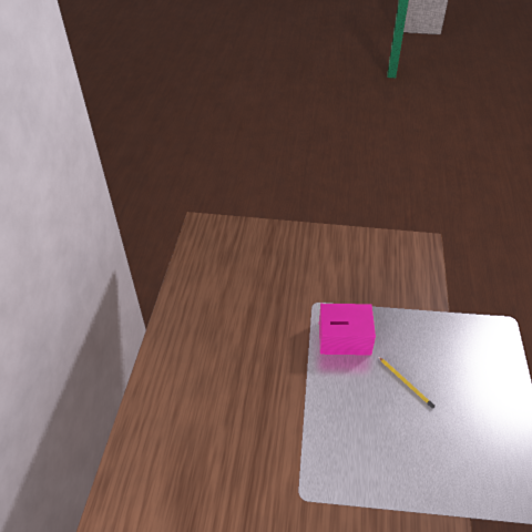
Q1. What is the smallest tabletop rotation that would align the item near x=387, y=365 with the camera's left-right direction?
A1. About 52°

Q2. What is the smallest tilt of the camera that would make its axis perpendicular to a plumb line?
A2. About 47°

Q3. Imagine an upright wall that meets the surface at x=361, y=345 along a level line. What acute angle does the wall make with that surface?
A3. About 0°

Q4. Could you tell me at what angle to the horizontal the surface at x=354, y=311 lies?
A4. About 0°

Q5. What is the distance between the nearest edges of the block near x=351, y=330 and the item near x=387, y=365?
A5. About 1.2 centimeters

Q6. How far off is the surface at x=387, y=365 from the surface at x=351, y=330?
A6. About 8.3 centimeters

